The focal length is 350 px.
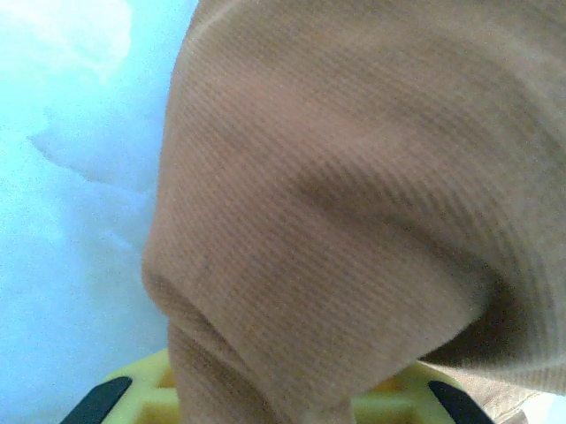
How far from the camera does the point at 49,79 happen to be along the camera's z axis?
7.8 cm

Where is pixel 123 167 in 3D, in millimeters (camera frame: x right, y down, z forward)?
(-40, -12, 91)

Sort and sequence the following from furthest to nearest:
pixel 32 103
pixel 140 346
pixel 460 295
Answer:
1. pixel 140 346
2. pixel 32 103
3. pixel 460 295

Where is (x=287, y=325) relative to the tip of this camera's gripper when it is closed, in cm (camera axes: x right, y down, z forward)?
(0.1, -1.8, -4.3)

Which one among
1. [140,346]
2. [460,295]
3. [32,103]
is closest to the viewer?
[460,295]

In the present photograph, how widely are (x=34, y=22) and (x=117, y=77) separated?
0.061ft

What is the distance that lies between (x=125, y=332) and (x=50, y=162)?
0.173 feet

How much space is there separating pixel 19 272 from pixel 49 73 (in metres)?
0.048

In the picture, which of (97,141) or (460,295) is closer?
(460,295)

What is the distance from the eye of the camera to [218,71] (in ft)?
0.198

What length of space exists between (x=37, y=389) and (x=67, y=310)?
0.077 feet

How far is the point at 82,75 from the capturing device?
81mm

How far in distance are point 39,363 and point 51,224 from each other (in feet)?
0.126

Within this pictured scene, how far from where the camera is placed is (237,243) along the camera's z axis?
5.3cm

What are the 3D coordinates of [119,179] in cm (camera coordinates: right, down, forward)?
(-4.1, -0.9, 9.1)

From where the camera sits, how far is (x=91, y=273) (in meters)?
0.093

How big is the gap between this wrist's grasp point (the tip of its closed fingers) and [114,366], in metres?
0.052

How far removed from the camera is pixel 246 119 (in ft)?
0.183

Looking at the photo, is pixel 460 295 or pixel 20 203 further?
pixel 20 203

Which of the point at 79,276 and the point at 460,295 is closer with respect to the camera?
the point at 460,295

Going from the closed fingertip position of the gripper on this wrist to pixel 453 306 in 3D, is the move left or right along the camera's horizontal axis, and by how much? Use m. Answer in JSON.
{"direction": "right", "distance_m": 0.025}

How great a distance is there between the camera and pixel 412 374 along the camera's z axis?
0.065 metres

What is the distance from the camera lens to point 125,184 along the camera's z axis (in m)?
0.092

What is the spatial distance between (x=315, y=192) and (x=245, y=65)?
26mm

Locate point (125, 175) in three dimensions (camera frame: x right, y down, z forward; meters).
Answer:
(-0.040, -0.010, 0.092)

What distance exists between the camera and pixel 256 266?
52 millimetres
